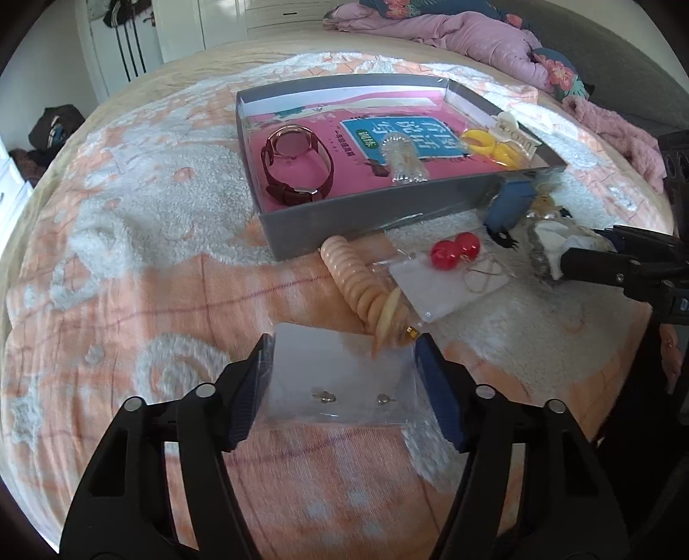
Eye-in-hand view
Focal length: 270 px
Work out whether point x=345, y=166 or point x=162, y=291 is the more distant one.
Point x=345, y=166, by depth.
How long would a straight line from point x=162, y=291 to point x=392, y=101 be in millimeters? A rough figure will do.
Best guess: 330 millimetres.
the depth at point x=392, y=101 in millimeters? A rough figure will do.
289 millimetres or so.
Find how much deeper point x=252, y=140 is than point x=462, y=362 in this image. Measure in millimeters. A rough figure will do.
Something like 103 millimetres.
